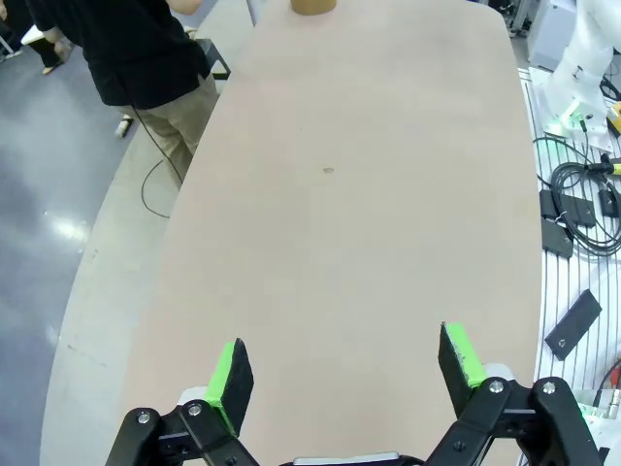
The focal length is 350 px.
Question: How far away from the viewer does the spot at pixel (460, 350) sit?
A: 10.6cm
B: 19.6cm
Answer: A: 10.6cm

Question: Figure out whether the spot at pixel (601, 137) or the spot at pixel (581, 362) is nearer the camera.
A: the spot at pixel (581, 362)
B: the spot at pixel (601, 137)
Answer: A: the spot at pixel (581, 362)

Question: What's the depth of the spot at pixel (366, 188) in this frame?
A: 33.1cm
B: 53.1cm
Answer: B: 53.1cm

